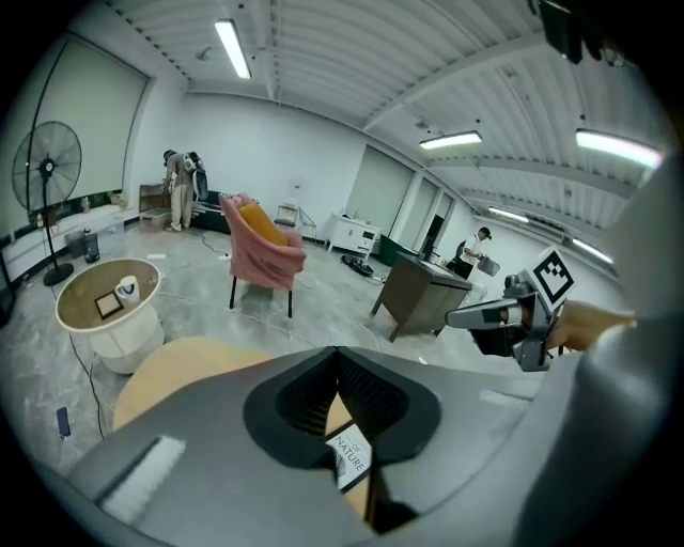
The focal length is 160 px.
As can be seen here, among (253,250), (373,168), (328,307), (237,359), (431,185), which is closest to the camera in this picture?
(237,359)

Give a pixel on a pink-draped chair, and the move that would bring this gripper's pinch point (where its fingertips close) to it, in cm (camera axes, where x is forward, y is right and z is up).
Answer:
(262, 250), offset (91.8, -52.1, 19.3)

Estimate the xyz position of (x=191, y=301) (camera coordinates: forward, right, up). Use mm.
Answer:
(1047, -1209, -256)

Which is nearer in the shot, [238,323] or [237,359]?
[237,359]

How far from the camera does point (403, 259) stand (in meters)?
1.45

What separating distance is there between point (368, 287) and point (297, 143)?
3163 millimetres

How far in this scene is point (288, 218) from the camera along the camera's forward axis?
3.06 m

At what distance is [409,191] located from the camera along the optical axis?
3.85 m

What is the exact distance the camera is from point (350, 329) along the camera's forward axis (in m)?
1.45

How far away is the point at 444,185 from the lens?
3.94 m

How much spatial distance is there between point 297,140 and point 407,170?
2.83 m

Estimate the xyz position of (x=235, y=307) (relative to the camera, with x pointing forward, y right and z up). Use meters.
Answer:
(1.212, -0.867, -0.307)

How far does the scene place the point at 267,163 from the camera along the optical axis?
9.070 feet

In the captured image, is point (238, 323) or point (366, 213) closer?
point (238, 323)

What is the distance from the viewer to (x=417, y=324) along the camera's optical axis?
1.43m

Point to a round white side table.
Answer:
(106, 297)

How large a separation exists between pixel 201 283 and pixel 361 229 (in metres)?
3.04

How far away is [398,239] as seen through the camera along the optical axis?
4429 mm

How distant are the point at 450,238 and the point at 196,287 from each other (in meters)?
6.32
